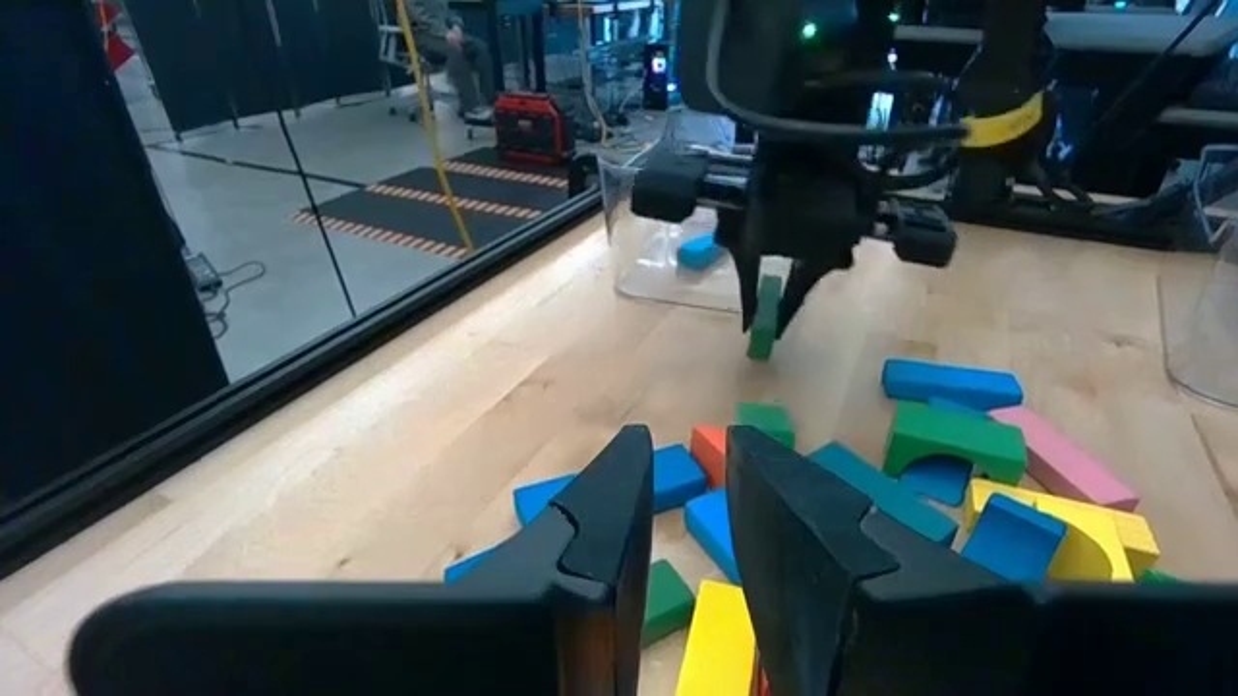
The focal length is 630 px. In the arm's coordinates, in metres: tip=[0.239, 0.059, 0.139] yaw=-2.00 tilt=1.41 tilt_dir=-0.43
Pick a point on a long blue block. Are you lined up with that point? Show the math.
Long blue block: at (840, 457)
Spot straight below the gripper: below the image
Gap right in the image ~ 0.100 m
Gap up in the image ~ 0.163 m
Image right, in the arm's axes = (cos(yaw), sin(yaw)) = (cos(-2.00), sin(-2.00)) = (-0.416, -0.909)
Image up, in the arm's axes = (-sin(yaw), cos(yaw)) = (0.909, -0.416)
Move = gap right * image right + gap up * image up = 0.100 * (-0.416, -0.909) + 0.163 * (0.909, -0.416) = (0.107, -0.159) m
Target = tip + move = (0.239, 0.059) + (0.107, -0.159) = (0.346, -0.100) m
Distance to move = sqrt(0.107**2 + (-0.159)**2) = 0.192 m
Lined up (within 0.02 m)? 0.192 >= 0.02, so no
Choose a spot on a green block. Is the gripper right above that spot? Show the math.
Green block: at (931, 432)
Spot straight below the gripper: below the image
Gap right in the image ~ 0.143 m
Gap up in the image ~ 0.164 m
Image right, in the arm's axes = (cos(yaw), sin(yaw)) = (cos(-2.00), sin(-2.00)) = (-0.416, -0.909)
Image up, in the arm's axes = (-sin(yaw), cos(yaw)) = (0.909, -0.416)
Move = gap right * image right + gap up * image up = 0.143 * (-0.416, -0.909) + 0.164 * (0.909, -0.416) = (0.090, -0.198) m
Target = tip + move = (0.239, 0.059) + (0.090, -0.198) = (0.329, -0.139) m
Distance to move = sqrt(0.090**2 + (-0.198)**2) = 0.217 m
Lined up (within 0.02 m)? 0.217 >= 0.02, so no
